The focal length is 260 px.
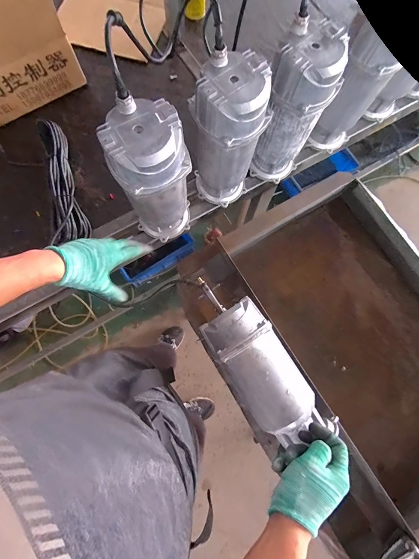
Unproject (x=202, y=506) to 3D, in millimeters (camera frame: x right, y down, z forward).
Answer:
(-31, 1070, 1230)

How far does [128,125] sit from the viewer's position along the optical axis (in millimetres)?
386

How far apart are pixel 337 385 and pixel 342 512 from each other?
0.879ft

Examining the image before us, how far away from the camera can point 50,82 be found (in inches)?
27.79

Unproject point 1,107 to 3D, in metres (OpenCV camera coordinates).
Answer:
(-0.545, -0.450, 0.685)

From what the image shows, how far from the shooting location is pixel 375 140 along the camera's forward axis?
1.739 m

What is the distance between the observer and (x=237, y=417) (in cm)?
134.5

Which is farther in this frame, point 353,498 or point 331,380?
point 331,380

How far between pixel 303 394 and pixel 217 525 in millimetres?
1099

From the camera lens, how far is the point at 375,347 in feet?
2.299

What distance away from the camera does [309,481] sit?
0.338m

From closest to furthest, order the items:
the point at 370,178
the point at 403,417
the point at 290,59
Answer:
the point at 290,59
the point at 403,417
the point at 370,178

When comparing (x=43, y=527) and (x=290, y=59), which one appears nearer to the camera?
(x=43, y=527)

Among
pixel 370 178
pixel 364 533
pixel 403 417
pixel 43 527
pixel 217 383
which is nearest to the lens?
pixel 43 527

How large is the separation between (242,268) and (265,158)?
32.6cm

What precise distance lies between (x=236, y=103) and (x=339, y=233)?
1.687 feet

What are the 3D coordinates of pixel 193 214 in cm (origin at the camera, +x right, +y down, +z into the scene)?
(-4.2, -16.7, 67.0)

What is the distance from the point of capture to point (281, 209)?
2.196 ft

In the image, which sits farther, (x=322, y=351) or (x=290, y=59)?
(x=322, y=351)

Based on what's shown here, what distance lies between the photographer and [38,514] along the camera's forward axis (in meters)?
0.172

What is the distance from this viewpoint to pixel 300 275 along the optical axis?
813mm

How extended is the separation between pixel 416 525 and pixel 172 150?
0.868 metres

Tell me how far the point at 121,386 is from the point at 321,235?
672mm
